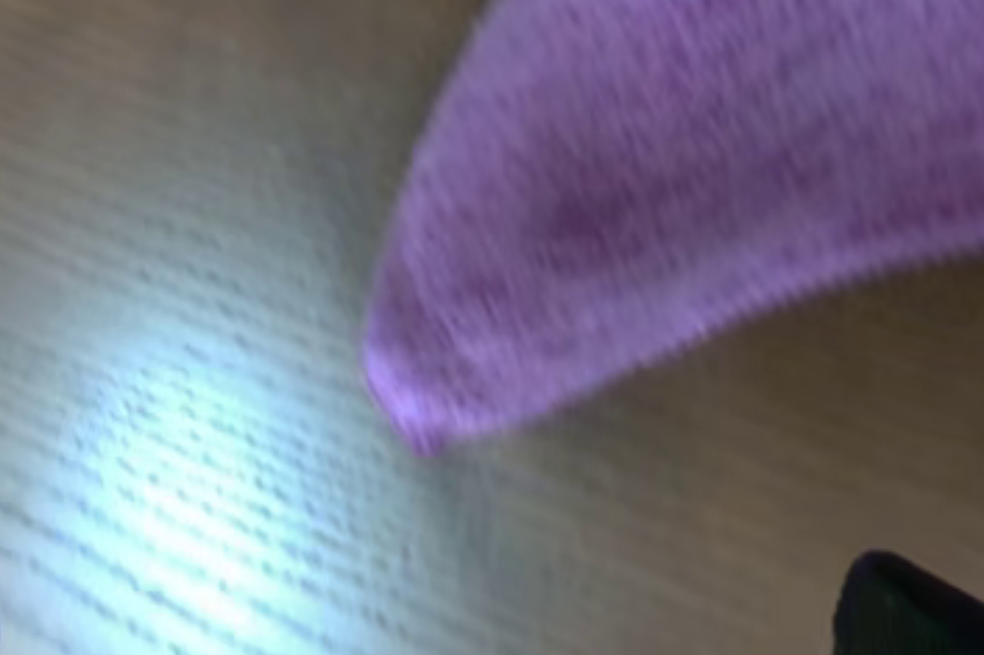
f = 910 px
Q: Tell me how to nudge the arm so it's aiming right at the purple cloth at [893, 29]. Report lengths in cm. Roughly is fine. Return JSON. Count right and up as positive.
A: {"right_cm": 7, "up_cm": 5}
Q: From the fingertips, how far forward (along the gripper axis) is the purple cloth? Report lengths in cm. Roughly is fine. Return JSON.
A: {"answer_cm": 6}
